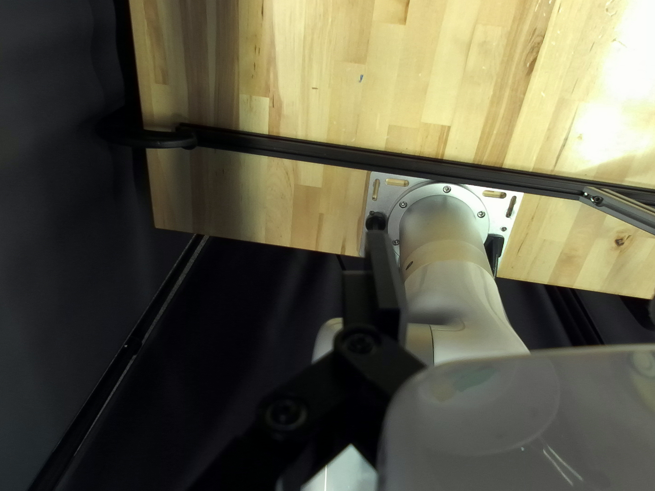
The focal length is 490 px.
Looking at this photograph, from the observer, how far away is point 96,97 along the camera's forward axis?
2.022ft

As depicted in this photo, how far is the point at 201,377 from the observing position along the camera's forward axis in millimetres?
769

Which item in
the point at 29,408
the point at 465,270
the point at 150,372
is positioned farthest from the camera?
the point at 150,372

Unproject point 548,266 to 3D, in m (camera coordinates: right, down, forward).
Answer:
(0.294, 0.028, 0.641)

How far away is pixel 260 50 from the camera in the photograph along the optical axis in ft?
1.755

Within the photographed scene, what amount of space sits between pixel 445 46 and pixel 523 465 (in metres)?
0.519

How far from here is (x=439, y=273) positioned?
0.440 meters

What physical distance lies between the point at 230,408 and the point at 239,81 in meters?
0.477

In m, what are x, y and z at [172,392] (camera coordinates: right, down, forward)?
(-0.240, 0.228, 0.744)

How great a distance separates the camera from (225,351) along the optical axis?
2.652 feet

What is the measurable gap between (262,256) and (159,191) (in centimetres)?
35.2

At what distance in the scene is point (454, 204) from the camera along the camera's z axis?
0.546 metres

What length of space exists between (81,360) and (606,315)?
0.862m

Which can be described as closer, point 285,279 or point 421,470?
point 421,470

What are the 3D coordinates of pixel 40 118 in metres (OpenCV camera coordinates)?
(-0.311, -0.138, 0.526)

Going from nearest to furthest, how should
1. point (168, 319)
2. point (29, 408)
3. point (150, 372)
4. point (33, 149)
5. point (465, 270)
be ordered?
point (465, 270) < point (33, 149) < point (29, 408) < point (150, 372) < point (168, 319)

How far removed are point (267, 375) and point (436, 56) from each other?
0.539 meters

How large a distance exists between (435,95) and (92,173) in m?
0.441

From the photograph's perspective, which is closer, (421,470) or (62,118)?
(421,470)

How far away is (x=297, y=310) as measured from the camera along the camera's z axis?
0.887 m

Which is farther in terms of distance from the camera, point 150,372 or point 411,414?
point 150,372

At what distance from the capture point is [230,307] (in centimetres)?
87.4

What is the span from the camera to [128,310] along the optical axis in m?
0.770
